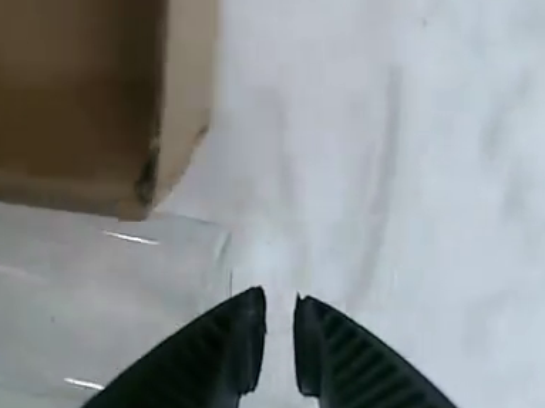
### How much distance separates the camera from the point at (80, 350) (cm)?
Depth: 16.5 centimeters.

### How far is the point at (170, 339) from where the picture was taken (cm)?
Its depth is about 11.9 centimeters.

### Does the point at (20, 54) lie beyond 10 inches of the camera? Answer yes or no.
no

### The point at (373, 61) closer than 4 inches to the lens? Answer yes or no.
no

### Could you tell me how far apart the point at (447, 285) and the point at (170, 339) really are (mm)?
67 millimeters or so.

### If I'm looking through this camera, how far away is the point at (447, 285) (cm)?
Looks like 14.9 centimeters.

